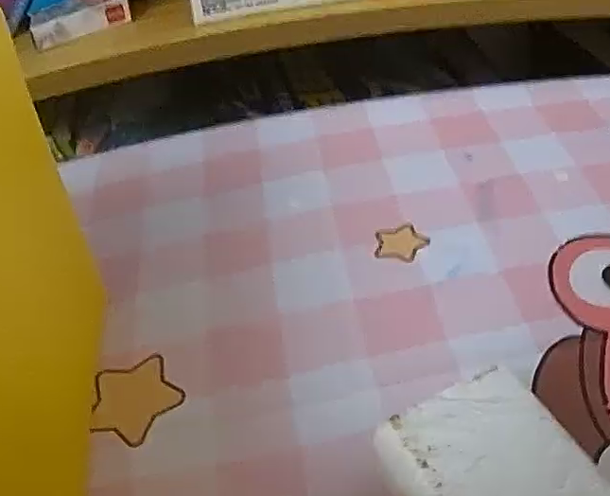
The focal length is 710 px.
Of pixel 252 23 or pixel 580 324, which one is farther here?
pixel 252 23

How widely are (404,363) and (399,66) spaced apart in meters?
0.33

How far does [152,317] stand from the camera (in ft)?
0.82

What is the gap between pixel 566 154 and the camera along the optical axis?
0.29 meters

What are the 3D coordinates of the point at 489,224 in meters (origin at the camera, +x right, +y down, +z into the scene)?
(0.069, -0.009, 0.261)

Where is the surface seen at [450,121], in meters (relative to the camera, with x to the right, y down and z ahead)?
(0.066, -0.059, 0.319)

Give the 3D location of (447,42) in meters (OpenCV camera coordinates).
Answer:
(0.105, -0.161, 0.525)

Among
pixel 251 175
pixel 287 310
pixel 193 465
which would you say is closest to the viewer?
pixel 193 465

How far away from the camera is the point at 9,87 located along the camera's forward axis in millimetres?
192

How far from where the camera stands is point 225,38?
0.34 metres

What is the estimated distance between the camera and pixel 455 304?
232mm

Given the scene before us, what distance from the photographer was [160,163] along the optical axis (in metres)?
0.33

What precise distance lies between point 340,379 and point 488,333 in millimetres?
50

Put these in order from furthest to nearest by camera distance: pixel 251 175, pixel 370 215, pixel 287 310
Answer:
pixel 251 175, pixel 370 215, pixel 287 310

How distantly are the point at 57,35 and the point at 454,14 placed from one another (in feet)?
0.69

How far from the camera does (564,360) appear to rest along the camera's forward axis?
0.682 feet

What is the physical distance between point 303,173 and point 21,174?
135 millimetres

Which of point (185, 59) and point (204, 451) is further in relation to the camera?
point (185, 59)

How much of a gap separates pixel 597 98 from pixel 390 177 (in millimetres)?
120

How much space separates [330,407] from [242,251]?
0.270ft

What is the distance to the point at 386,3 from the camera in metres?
0.34

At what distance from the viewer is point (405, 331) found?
227mm

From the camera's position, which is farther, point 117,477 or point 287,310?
point 287,310
